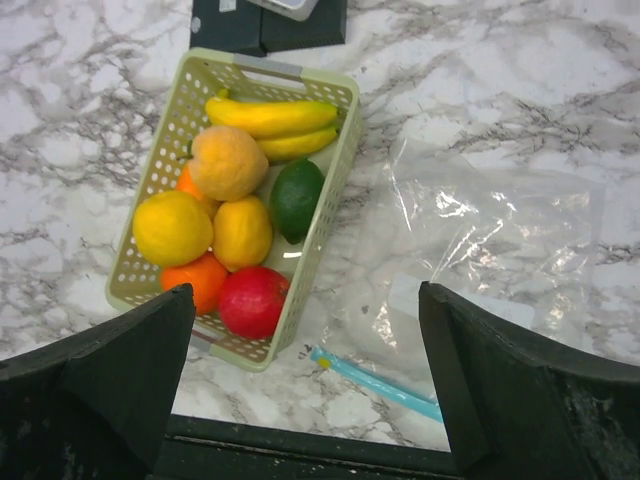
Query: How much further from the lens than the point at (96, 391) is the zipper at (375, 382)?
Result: around 0.325 meters
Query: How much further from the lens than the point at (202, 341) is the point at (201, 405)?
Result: around 0.084 meters
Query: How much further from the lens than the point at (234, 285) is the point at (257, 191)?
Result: around 0.079 meters
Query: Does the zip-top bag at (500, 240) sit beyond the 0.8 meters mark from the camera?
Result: no
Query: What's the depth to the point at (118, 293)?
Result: around 0.433 meters
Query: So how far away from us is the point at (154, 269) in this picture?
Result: around 0.481 meters
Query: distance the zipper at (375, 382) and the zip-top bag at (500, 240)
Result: around 0.195 meters
